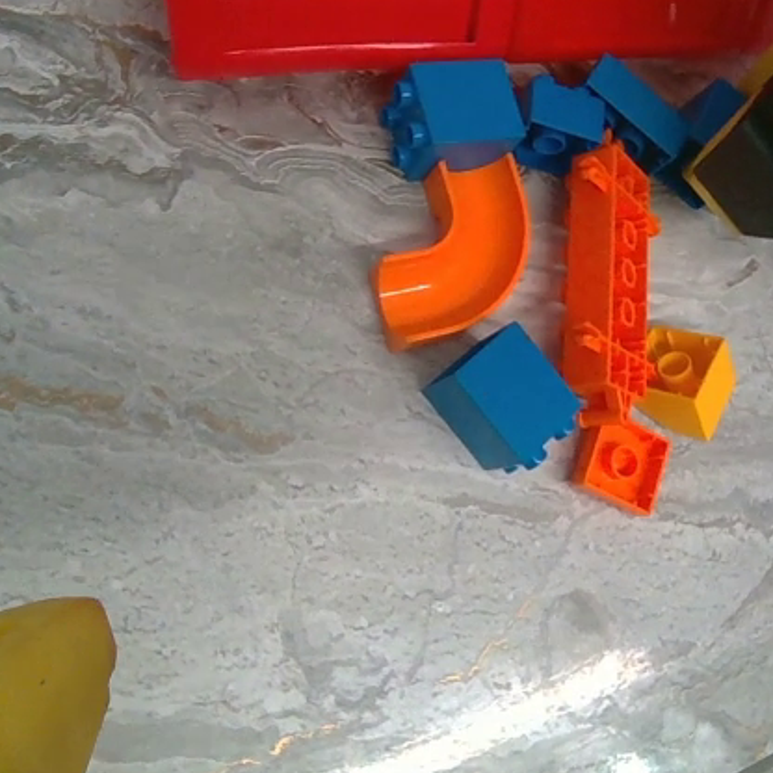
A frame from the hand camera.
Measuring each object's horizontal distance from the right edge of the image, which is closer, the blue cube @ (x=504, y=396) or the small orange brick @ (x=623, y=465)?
the small orange brick
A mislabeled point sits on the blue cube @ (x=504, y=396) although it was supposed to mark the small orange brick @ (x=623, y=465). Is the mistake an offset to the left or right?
left
